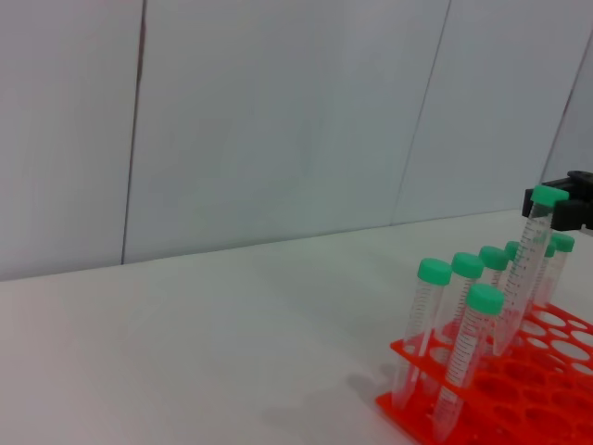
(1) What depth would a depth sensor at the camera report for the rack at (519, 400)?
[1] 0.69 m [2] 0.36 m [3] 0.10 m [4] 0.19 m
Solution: [2] 0.36 m
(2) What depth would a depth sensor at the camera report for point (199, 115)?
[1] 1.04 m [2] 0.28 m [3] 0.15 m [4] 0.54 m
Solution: [4] 0.54 m
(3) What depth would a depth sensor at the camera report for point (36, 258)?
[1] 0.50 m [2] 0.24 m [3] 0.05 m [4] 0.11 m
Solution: [1] 0.50 m
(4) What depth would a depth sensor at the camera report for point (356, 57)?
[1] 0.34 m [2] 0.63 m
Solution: [2] 0.63 m
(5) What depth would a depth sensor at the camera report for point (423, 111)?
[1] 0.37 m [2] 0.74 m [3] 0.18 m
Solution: [2] 0.74 m
